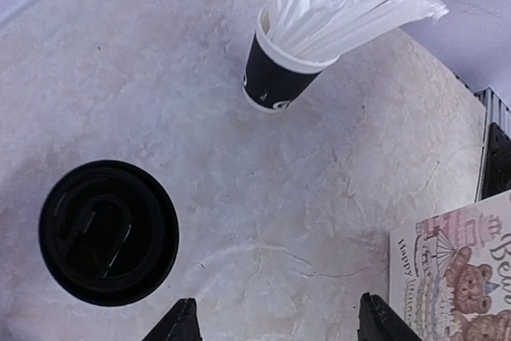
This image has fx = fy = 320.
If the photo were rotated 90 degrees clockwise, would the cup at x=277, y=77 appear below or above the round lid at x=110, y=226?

below

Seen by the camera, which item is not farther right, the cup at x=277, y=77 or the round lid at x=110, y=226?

the round lid

